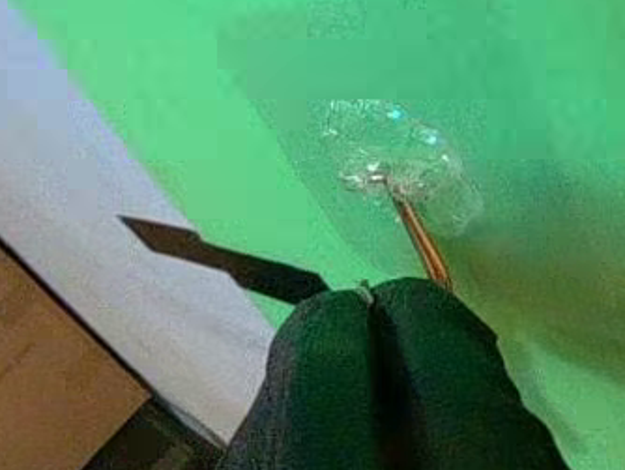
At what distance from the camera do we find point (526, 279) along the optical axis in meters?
0.105

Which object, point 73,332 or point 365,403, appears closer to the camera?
point 365,403

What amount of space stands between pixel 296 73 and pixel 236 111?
25mm

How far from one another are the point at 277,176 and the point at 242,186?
1.9 centimetres

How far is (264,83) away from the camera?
0.117 m

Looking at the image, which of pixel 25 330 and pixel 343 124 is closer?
pixel 343 124

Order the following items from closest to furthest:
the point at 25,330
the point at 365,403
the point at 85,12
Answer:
1. the point at 365,403
2. the point at 85,12
3. the point at 25,330

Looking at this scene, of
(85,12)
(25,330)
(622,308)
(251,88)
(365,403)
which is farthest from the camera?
(25,330)

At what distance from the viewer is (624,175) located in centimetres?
8.0

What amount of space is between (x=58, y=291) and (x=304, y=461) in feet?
1.718

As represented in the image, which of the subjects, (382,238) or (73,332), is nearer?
(382,238)

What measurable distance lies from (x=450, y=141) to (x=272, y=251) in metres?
0.082

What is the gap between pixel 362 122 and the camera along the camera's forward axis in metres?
0.105

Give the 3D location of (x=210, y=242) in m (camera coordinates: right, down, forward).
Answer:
(-0.027, 0.002, 0.199)

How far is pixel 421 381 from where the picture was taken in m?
0.077

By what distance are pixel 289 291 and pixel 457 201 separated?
0.088 meters

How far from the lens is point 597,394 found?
0.114 metres

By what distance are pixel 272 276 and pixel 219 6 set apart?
87 millimetres

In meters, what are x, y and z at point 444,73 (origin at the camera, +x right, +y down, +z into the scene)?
(0.015, -0.019, 0.087)

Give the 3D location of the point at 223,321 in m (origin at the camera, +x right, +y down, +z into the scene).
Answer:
(-0.031, 0.031, 0.264)

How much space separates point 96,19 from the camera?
0.145m

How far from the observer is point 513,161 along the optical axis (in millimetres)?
90

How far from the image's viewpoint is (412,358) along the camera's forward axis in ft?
0.272
